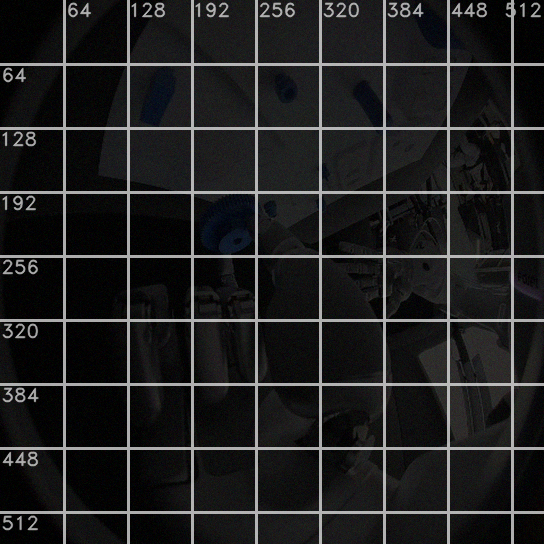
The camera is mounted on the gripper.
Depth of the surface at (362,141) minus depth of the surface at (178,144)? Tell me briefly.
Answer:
The gap is 4.8 cm.
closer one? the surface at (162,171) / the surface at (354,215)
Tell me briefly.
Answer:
The surface at (162,171) is closest.
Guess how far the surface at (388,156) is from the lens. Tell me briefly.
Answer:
Roughly 18.4 cm from the viewpoint.
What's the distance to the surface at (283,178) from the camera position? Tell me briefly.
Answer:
Somewhere near 19.6 cm.
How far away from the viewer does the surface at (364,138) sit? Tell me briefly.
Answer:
The surface at (364,138) sits about 13.8 cm away.
